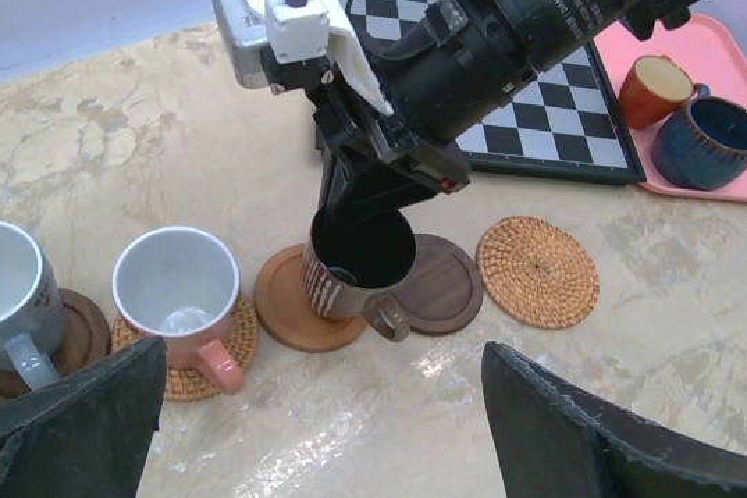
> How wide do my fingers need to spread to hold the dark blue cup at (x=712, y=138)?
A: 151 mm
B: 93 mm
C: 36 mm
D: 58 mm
B
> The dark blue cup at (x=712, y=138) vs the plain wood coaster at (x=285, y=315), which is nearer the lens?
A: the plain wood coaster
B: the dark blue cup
A
